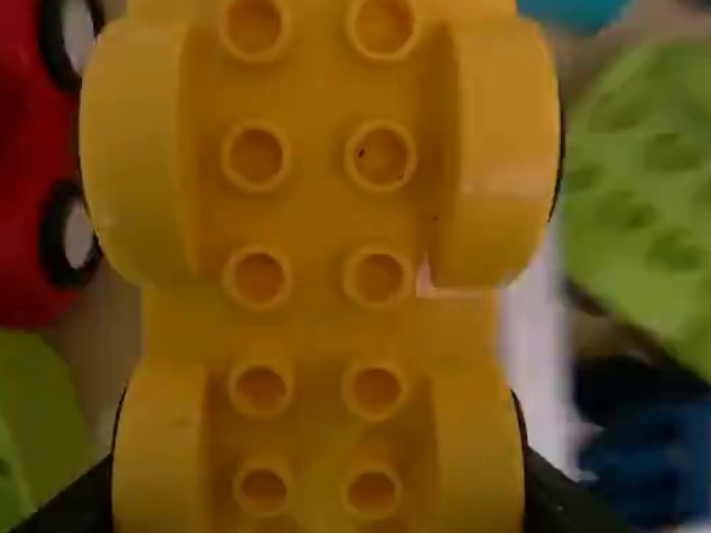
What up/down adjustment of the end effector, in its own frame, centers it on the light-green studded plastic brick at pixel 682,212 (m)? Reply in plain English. A correction of 0.034 m up.
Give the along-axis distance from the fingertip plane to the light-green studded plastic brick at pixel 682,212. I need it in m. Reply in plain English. About 0.039 m along the axis.
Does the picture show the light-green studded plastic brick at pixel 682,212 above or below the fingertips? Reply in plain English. The light-green studded plastic brick at pixel 682,212 appears above the fingertips in the picture.
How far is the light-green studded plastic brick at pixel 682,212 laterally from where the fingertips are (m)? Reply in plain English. Maybe 0.077 m to the right.
